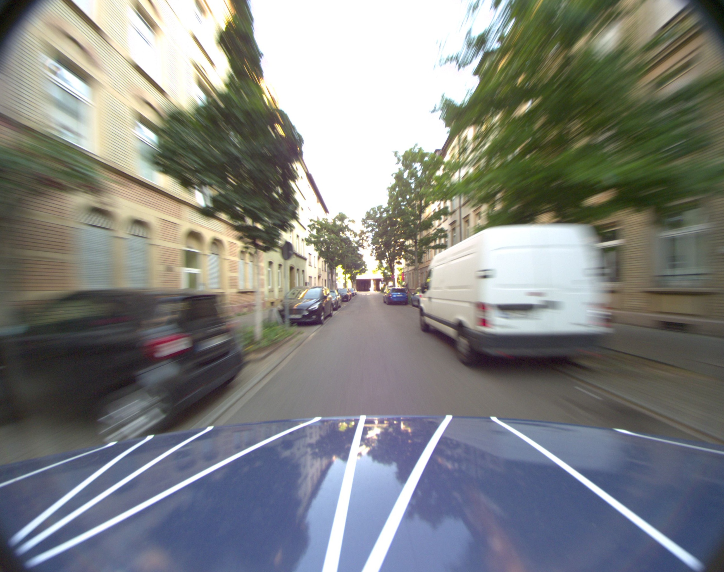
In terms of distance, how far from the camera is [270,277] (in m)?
18.3

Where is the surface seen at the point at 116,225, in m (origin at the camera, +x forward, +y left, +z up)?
(6.81, 6.60, 1.69)

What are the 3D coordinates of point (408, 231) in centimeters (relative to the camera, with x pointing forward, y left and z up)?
(2062, -366, 467)

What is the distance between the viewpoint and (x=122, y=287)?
22.7 ft

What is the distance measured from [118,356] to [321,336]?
631 cm

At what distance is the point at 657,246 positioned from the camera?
732cm

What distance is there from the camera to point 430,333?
288 inches

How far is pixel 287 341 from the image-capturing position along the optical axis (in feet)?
24.5

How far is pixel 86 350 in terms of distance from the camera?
253cm

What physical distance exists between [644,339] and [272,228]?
415 inches

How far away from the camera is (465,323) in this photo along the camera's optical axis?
4467 mm

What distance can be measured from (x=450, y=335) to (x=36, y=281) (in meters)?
8.52

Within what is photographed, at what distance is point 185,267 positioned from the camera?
34.6 ft

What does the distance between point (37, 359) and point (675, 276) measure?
43.3 ft

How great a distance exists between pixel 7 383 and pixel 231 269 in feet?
35.7

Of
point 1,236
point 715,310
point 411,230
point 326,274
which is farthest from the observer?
point 326,274

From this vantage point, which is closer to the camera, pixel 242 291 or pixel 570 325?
pixel 570 325

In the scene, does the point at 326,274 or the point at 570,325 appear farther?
the point at 326,274

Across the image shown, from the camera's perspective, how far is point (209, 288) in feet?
36.7

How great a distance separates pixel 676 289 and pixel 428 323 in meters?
6.80

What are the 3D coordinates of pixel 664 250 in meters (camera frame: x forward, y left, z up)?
(7.26, -8.60, 1.09)

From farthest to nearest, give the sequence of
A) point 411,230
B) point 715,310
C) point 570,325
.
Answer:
point 411,230 → point 715,310 → point 570,325

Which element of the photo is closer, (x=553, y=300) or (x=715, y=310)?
(x=553, y=300)
